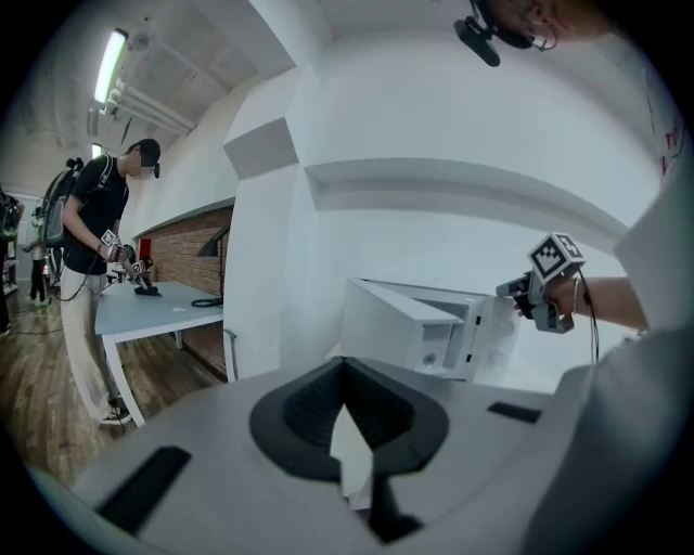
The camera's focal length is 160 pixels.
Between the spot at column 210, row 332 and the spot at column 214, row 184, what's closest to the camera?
the spot at column 214, row 184
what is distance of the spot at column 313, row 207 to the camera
0.763 meters
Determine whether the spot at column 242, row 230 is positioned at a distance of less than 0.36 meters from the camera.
no
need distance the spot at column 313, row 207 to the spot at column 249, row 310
0.577 meters
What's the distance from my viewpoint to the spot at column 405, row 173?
0.617 meters
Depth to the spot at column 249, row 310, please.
0.675 meters
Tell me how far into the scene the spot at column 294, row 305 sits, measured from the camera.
0.701 meters
